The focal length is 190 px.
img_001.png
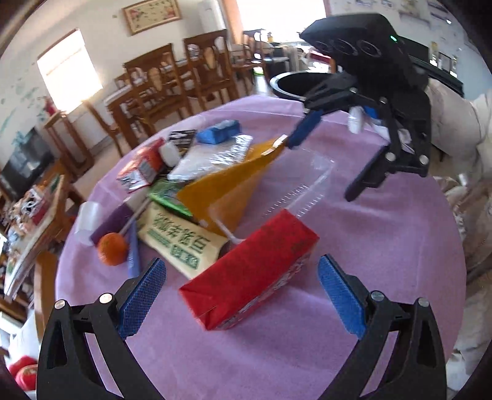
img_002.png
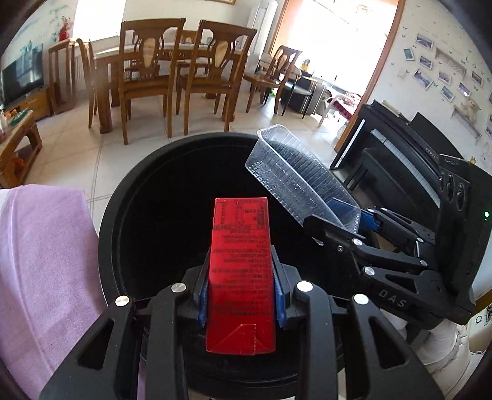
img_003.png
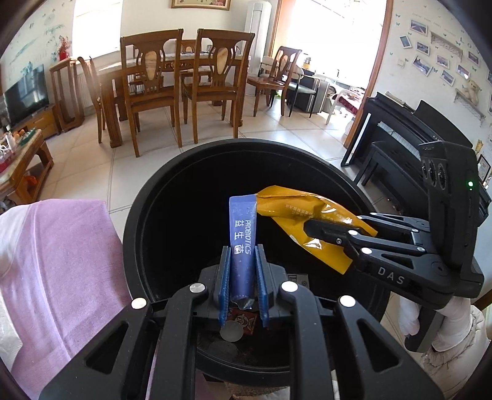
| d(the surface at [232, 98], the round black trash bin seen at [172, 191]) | 61.1 in. |
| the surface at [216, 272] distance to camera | 3.6 in. |
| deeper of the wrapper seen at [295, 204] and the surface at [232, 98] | The surface at [232, 98]. |
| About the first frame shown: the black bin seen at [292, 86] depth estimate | 16.8 in. |
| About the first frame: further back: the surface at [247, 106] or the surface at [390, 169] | The surface at [247, 106]. |
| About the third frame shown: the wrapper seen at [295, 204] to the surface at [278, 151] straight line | 4.0 in. |
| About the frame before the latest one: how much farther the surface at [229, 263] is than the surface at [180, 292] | 0.8 in. |
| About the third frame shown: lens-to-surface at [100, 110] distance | 50.1 in. |
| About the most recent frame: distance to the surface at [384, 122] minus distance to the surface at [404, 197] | -7.4 in. |
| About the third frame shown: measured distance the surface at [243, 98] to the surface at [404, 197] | 70.0 in. |
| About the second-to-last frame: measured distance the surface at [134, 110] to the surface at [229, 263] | 88.3 in. |
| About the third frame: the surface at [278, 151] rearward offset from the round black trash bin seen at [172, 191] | 2.1 in. |
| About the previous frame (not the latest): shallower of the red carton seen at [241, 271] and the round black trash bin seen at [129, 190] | The red carton. |
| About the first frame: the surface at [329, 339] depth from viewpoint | 3.7 in. |
